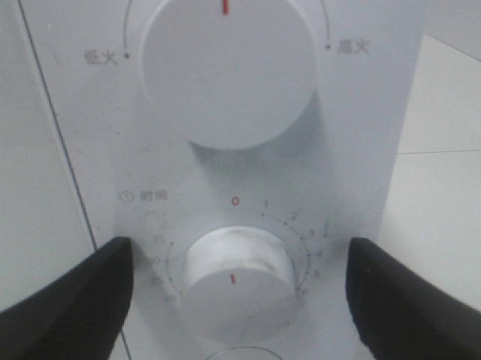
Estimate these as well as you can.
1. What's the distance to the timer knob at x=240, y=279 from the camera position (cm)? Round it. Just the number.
11
